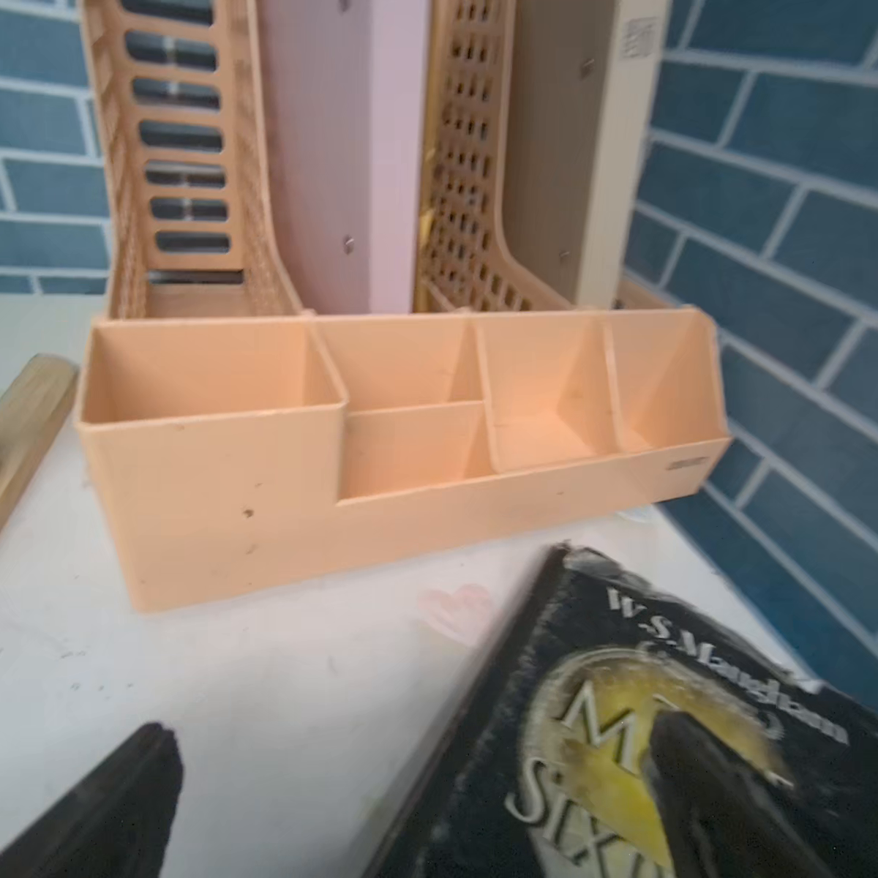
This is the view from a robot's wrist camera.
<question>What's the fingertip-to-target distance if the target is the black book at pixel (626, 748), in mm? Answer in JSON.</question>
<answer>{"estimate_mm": 113}</answer>
